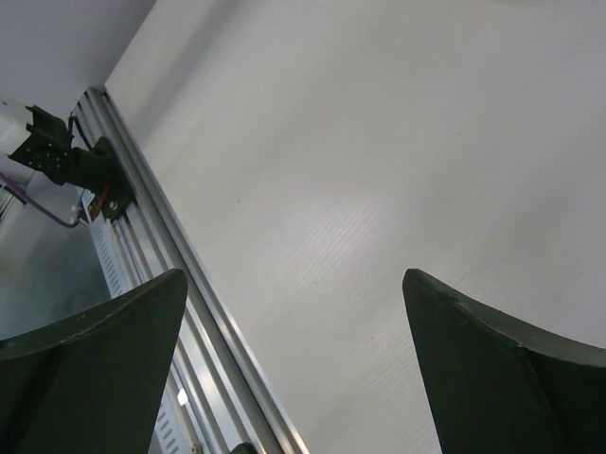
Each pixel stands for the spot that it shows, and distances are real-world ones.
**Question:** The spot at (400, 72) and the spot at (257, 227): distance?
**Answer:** Straight line: 22.0 cm.

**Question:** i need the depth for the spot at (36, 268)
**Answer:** I'd estimate 73.7 cm.

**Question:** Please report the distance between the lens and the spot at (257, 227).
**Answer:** I'd say 42.2 cm.

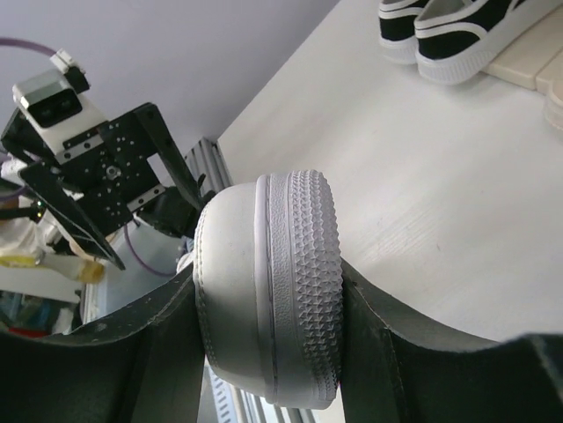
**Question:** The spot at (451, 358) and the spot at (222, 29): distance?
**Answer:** Straight line: 82.4 cm.

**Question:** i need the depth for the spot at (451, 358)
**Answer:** I'd estimate 4.3 cm.

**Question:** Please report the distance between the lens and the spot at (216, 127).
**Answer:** I'd say 89.5 cm.

